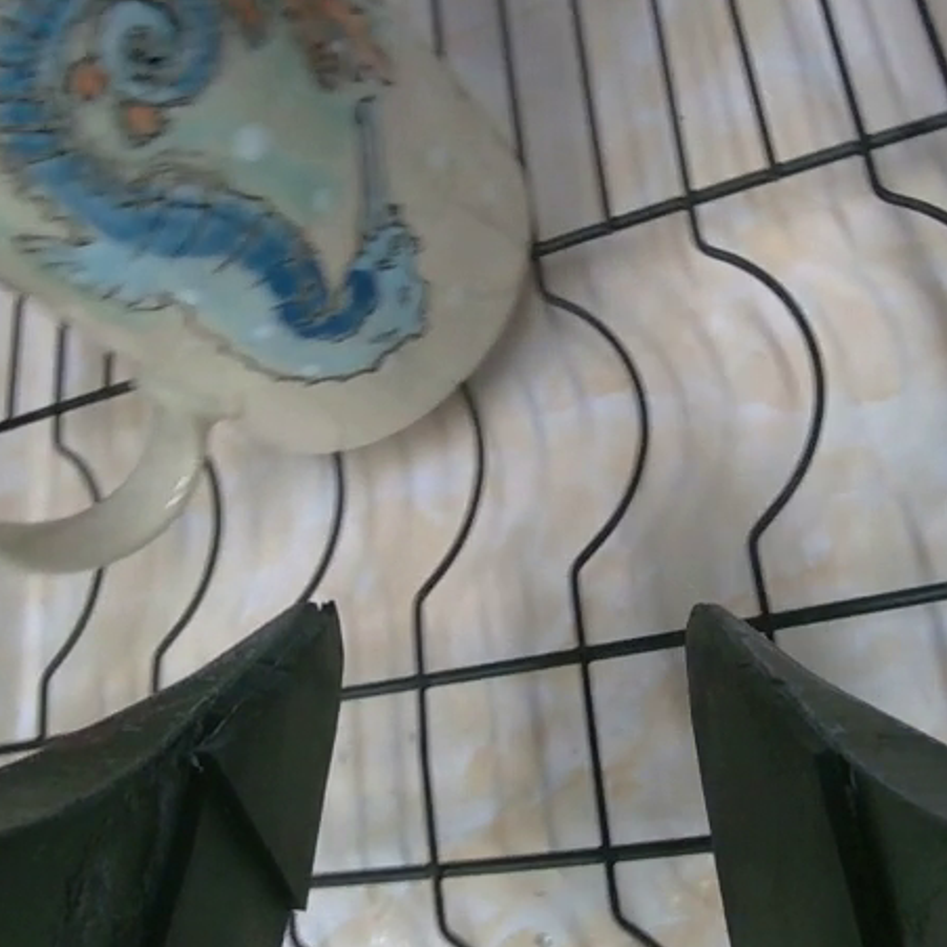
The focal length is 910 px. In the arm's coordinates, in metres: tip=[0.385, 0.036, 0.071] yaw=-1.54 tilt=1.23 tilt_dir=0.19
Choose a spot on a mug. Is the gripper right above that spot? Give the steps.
Mug: at (200, 158)
Where the gripper would land: (614, 669)
Gap right in the picture ≈ -0.025 m
Gap up in the picture ≈ 0.062 m
Picture right, in the arm's axes = (cos(yaw), sin(yaw)) = (cos(-1.54), sin(-1.54)) = (0.031, -1.000)
Picture up, in the arm's axes = (-sin(yaw), cos(yaw)) = (1.000, 0.031)
Move = gap right · picture right + gap up · picture up = -0.025 · (0.031, -1.000) + 0.062 · (1.000, 0.031) = (0.061, 0.027) m
New position = tip + move = (0.385, 0.036) + (0.061, 0.027) = (0.446, 0.063) m
Length of the move = √(0.061² + 0.027²) = 0.067 m
Lined up (within 0.02 m)? 0.067 ≥ 0.02, so no
